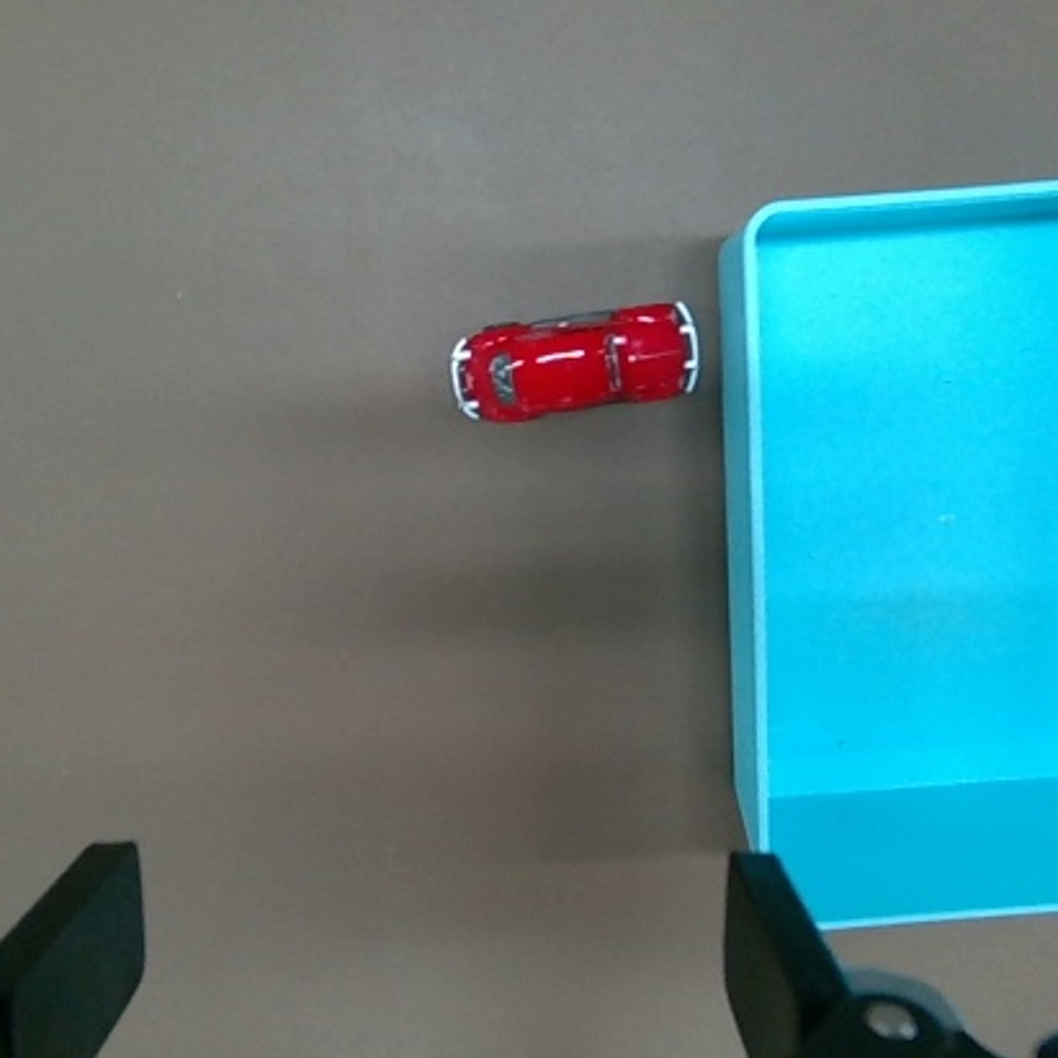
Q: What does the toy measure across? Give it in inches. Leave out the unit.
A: 1.7
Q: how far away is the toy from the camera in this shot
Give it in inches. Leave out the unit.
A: 17.9
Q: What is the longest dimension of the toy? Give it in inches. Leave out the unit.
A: 4.6
